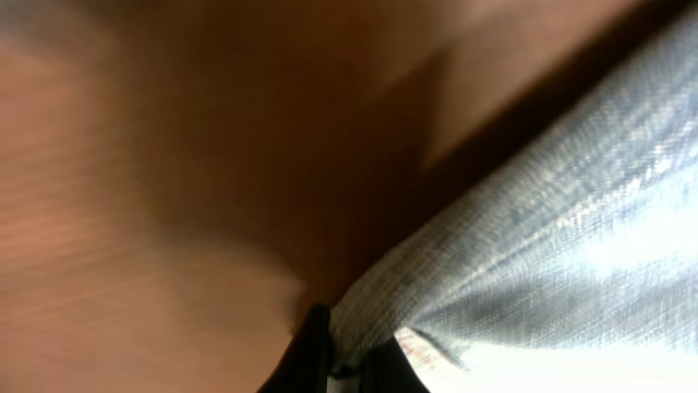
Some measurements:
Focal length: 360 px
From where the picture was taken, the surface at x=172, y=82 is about 7.4 centimetres away.
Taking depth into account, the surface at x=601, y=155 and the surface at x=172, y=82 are 10.1 centimetres apart.
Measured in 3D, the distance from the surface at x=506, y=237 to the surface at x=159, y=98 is 9.1 centimetres.
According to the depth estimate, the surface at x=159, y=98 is 7.6 centimetres from the camera.
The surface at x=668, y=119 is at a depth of 8.2 centimetres.
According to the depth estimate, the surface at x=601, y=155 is 8.7 centimetres from the camera.
